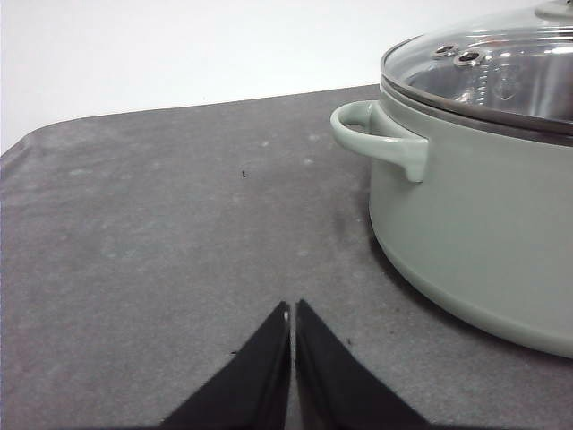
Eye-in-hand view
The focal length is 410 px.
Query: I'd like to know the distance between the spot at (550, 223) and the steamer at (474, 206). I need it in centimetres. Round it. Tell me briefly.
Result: I'd say 3 cm.
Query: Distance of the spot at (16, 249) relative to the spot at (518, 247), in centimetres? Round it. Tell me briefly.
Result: They're about 41 cm apart.
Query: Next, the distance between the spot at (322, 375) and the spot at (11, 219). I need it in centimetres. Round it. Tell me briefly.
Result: About 46 cm apart.
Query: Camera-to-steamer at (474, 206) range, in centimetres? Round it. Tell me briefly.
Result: Maybe 20 cm.
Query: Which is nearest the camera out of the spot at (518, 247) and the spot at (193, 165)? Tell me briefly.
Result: It's the spot at (518, 247).
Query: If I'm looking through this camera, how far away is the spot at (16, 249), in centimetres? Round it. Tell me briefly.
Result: Roughly 38 cm from the viewpoint.
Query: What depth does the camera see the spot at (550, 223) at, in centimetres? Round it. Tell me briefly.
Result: The camera is 18 cm from the spot at (550, 223).
